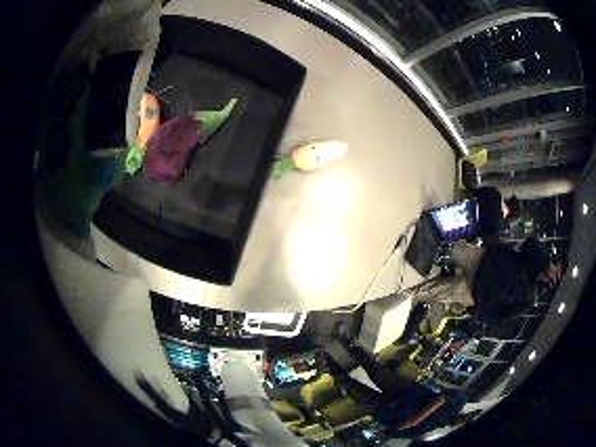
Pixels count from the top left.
Guess how far pixel (x=221, y=171) is from the lens. Report lengths in millimeters. No need to be exact. -> 311 mm.
the depth at pixel (x=420, y=213) (millimeters)? No need to be exact. -> 621 mm.
Depth reading at pixel (x=370, y=192) (millimeters)? No need to be exact. -> 477 mm.
How much distance separates the camera from pixel (x=336, y=133) (millimeters)? No need to be exact. -> 394 mm.
